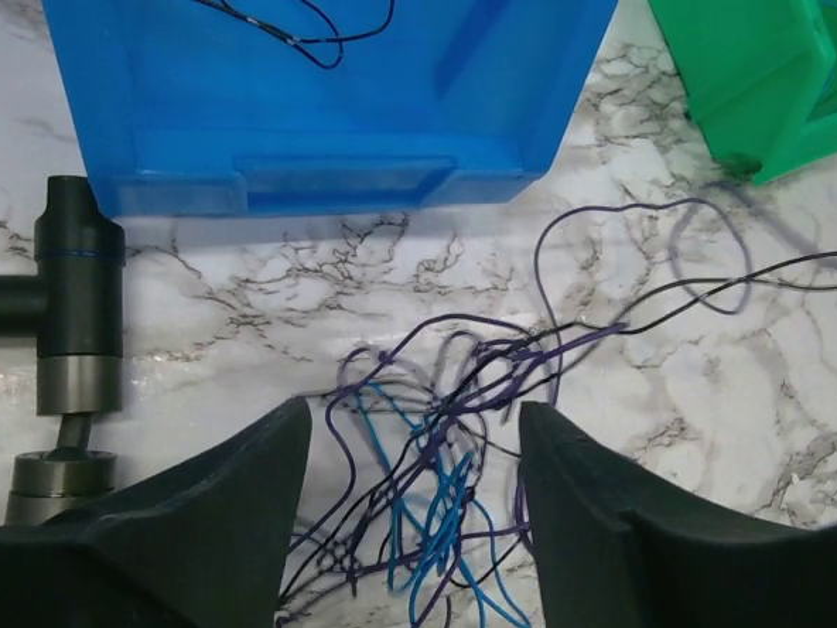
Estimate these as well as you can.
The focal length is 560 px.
closest to end effector among the small green plastic bin at <785, 77> and the blue plastic bin at <204, 116>: the blue plastic bin
